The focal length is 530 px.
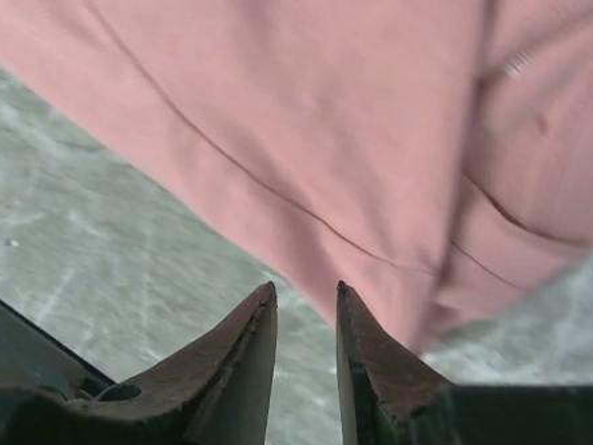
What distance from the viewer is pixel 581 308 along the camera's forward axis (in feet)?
0.629

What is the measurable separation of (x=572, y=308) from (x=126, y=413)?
0.182 m

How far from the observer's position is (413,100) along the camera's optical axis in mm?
174

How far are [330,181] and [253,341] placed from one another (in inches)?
3.74

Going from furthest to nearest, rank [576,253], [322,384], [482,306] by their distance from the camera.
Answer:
1. [322,384]
2. [482,306]
3. [576,253]

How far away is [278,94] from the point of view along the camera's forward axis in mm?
196

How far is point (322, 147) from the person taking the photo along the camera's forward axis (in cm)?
19.4

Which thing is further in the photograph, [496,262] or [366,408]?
[496,262]

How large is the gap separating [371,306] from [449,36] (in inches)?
4.08

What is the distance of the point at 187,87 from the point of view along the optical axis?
20.9cm

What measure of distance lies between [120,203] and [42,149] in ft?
0.194

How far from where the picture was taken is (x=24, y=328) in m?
0.415

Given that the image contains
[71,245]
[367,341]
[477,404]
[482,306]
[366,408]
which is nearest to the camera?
[477,404]

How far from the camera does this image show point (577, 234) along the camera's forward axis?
0.181 m

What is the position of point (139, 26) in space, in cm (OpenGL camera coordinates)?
(-6.2, 7.7, -21.0)

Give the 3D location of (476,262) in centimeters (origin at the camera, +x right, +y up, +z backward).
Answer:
(6.9, -1.5, -19.8)

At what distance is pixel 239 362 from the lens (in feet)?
0.316

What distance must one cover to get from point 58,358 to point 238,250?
23.0 centimetres

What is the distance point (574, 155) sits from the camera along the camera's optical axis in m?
0.170

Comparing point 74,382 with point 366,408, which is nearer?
point 366,408

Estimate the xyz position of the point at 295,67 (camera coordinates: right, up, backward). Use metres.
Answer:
(0.000, 0.055, -0.189)

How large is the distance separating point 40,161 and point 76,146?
3.7 centimetres

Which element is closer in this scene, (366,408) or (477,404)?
(477,404)
